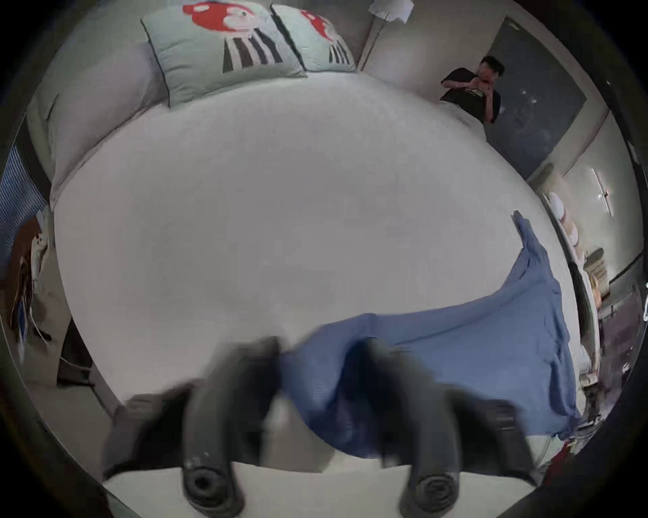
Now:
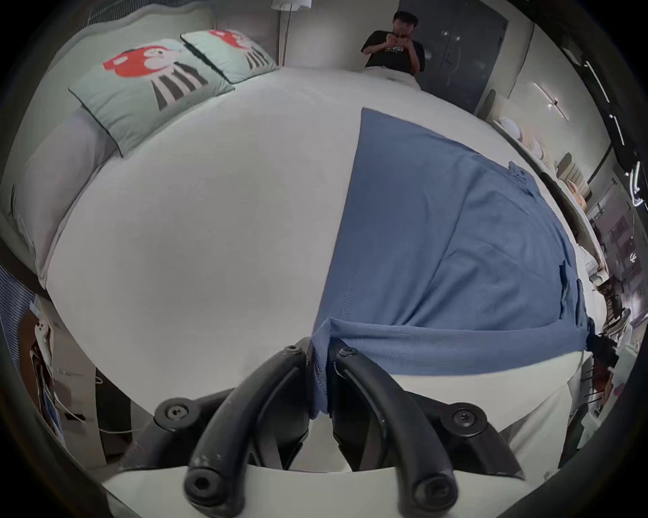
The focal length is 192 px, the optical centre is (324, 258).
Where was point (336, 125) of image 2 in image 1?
[399, 155]
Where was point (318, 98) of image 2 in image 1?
[388, 117]
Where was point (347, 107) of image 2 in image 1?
[414, 138]
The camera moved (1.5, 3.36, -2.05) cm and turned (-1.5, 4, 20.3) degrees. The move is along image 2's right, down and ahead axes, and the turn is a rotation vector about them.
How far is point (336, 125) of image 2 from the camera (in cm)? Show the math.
In image 1: (399, 155)
Lens distortion: too large to triangulate
Estimated depth ≈ 27.6 cm
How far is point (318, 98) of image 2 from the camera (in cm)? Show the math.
In image 1: (388, 117)
Lens distortion: too large to triangulate
Estimated depth ≈ 35.4 cm
